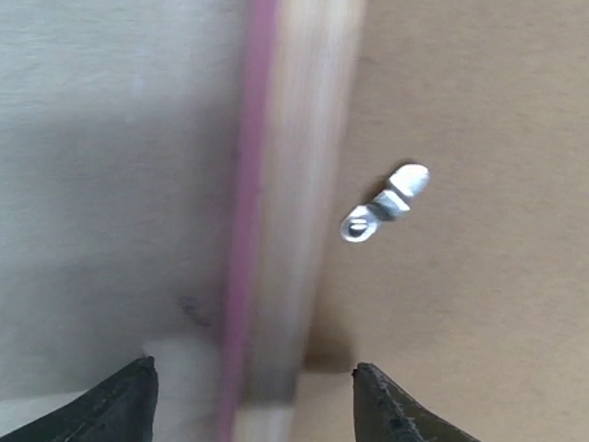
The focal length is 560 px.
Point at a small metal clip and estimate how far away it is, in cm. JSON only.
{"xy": [388, 204], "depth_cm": 14.3}
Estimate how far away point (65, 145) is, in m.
0.112
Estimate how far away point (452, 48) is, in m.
0.126
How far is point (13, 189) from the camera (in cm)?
11.4
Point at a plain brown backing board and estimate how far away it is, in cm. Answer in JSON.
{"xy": [585, 301], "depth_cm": 18.6}
